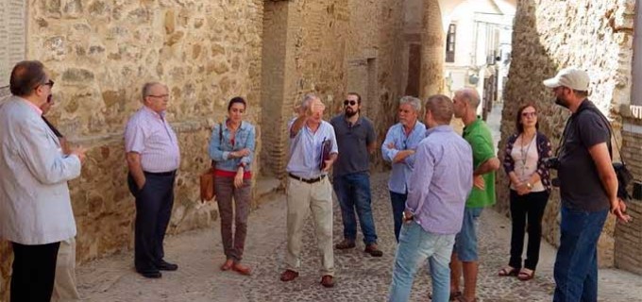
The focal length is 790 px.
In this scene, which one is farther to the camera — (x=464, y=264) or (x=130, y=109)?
(x=130, y=109)

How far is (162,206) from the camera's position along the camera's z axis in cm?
669

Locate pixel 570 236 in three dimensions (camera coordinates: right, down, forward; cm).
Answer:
(163, 56, 519)

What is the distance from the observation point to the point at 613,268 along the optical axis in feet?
25.1

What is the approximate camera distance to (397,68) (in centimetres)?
1775

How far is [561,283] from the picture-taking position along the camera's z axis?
17.2ft

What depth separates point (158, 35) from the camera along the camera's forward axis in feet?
24.8

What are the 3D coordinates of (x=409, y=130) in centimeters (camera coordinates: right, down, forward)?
(79, -18, 715)

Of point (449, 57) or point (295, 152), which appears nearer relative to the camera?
point (295, 152)

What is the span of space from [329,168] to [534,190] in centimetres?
187

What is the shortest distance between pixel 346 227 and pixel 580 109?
341cm

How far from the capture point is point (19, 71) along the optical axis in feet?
15.0

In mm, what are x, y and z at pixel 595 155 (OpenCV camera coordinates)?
(1704, 26, 4938)

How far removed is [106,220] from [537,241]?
3794mm

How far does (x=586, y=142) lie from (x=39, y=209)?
10.9ft

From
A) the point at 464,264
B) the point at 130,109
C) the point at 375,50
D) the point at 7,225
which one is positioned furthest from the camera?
the point at 375,50

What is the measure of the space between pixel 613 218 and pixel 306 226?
10.9 ft

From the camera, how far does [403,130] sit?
7.21 meters

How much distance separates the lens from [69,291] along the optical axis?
17.3ft

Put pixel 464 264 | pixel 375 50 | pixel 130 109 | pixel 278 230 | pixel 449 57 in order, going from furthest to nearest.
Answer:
1. pixel 449 57
2. pixel 375 50
3. pixel 278 230
4. pixel 130 109
5. pixel 464 264

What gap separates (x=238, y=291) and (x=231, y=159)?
1.13 metres

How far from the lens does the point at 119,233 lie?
23.5ft
